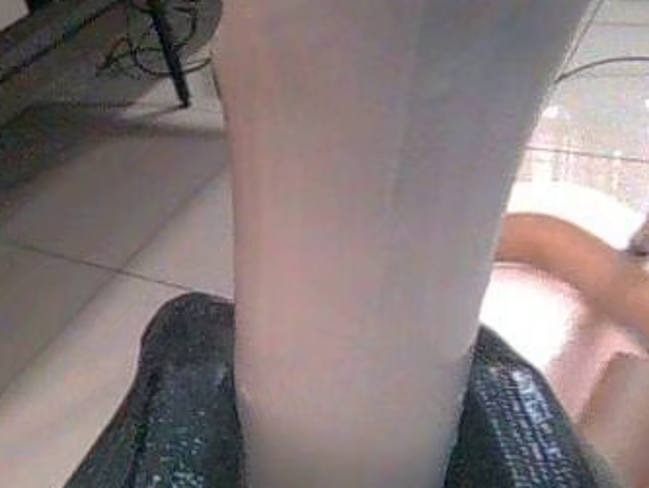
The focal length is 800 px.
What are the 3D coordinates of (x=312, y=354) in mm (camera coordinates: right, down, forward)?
(-1, 8, 60)

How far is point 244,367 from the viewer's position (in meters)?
0.07

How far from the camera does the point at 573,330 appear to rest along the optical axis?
0.62 m

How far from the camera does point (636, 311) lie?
0.59 meters

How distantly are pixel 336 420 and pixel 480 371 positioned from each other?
1.5 centimetres

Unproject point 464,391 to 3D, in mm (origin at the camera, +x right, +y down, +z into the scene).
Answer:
(12, 12, 68)

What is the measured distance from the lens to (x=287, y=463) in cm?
6.6

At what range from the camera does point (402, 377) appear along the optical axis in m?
0.06

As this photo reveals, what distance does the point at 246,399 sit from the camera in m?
0.07

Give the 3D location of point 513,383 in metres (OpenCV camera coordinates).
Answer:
(0.016, 0.012, 0.069)

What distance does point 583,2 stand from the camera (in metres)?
0.07

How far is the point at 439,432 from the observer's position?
6.6 cm

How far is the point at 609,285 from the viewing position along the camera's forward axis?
60.4 cm
